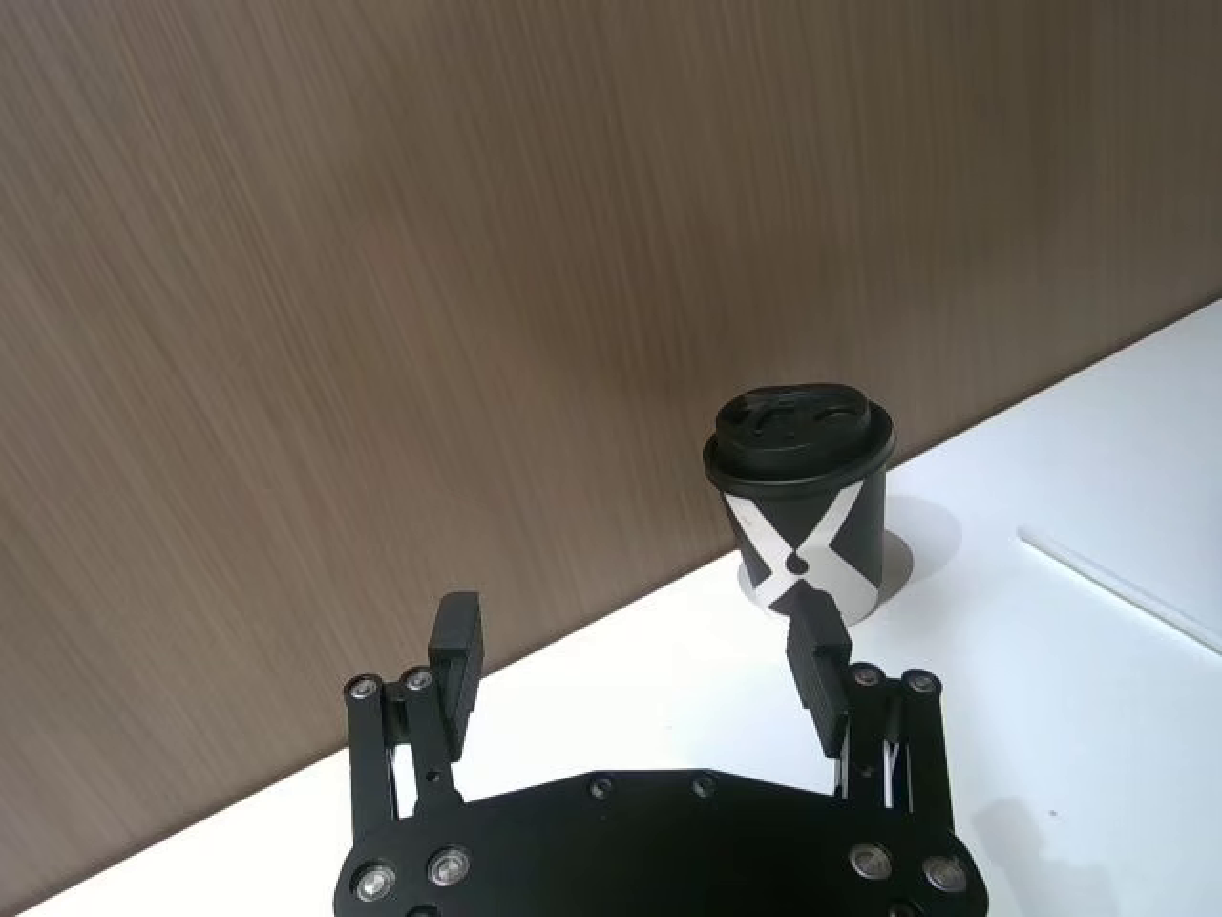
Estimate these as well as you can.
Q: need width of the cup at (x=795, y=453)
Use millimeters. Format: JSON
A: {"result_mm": 76}
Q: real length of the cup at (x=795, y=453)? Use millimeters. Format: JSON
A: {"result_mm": 114}
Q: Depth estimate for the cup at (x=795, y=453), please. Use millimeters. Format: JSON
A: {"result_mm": 330}
